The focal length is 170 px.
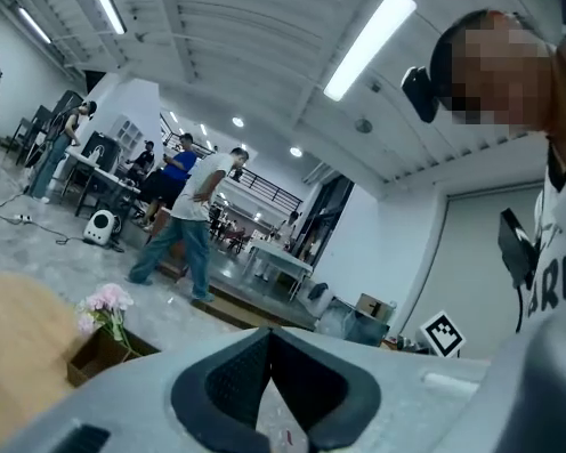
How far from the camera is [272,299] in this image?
2.54 meters

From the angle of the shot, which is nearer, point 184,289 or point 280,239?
point 184,289

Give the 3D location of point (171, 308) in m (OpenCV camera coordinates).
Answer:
(-1.036, 0.757, 1.305)

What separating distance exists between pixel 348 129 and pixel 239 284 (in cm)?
277.9

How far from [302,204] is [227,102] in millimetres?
3222

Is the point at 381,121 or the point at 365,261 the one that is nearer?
the point at 381,121

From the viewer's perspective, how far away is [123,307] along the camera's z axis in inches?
11.37

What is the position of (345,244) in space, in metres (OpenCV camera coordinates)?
(1.262, 0.358, 3.385)

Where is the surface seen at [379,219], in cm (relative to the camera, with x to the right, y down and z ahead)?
(163.6, -13.6, 275.1)

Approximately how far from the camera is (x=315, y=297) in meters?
2.76

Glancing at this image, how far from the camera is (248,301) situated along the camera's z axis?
2073 millimetres

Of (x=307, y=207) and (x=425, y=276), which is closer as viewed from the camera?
(x=425, y=276)

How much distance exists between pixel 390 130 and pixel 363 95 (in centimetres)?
56.8

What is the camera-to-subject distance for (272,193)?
4.80 metres

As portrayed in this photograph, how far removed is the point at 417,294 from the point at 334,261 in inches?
72.61

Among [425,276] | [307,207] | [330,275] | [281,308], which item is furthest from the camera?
[307,207]

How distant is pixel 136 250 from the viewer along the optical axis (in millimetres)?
1955

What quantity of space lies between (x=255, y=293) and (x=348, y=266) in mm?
1674

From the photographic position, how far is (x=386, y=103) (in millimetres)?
1564

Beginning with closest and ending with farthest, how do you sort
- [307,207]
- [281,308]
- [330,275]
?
[281,308] → [330,275] → [307,207]

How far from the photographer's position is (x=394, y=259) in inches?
80.06

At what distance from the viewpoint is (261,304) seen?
2194 millimetres

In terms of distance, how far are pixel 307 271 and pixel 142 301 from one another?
8.563 ft
